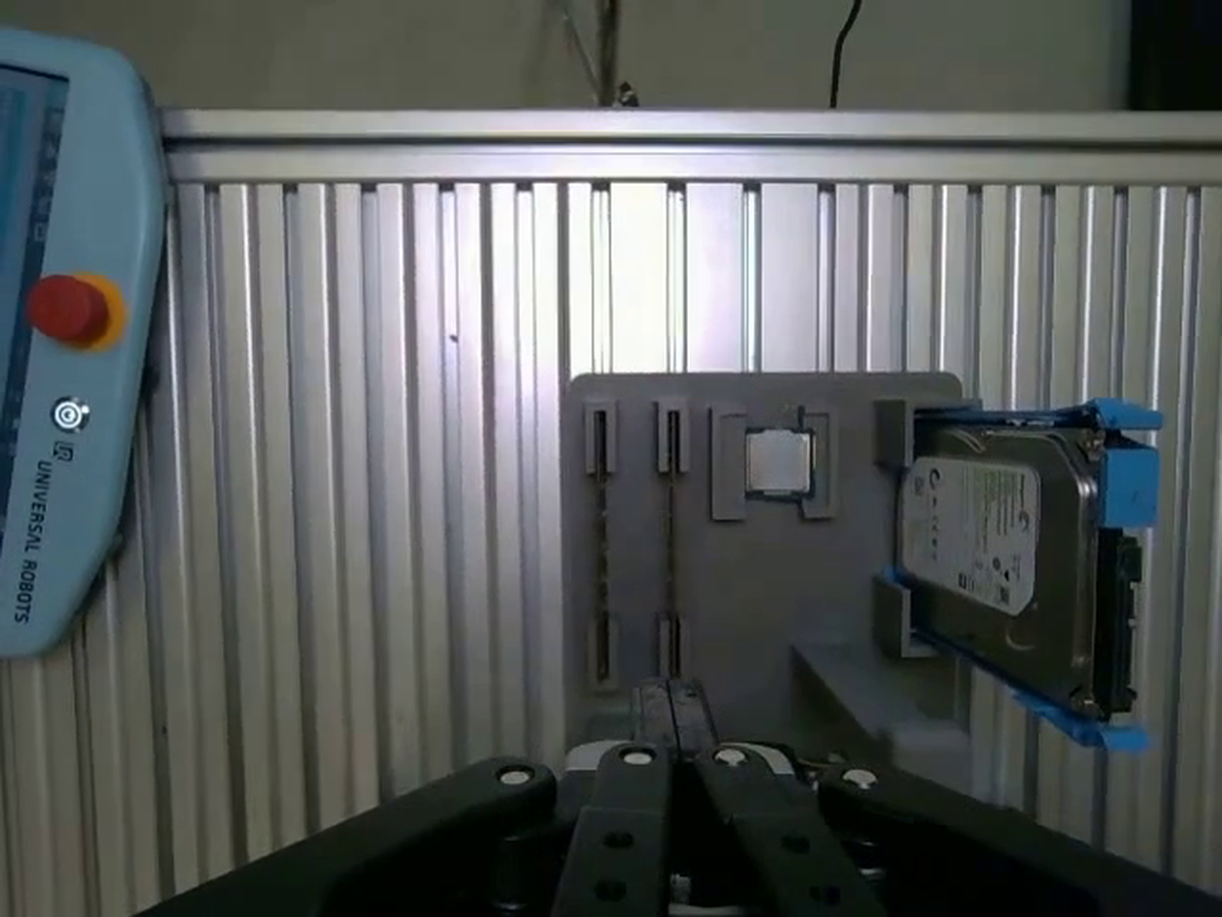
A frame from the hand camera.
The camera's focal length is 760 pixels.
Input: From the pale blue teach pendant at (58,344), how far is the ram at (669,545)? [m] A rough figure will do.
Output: 0.31 m
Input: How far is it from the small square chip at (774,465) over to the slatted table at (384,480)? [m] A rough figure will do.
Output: 0.20 m
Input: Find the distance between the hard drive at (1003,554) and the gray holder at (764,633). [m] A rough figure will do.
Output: 0.14 m
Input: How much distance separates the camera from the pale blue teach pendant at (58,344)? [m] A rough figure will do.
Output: 0.35 m
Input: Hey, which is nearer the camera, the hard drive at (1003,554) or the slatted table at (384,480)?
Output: the hard drive
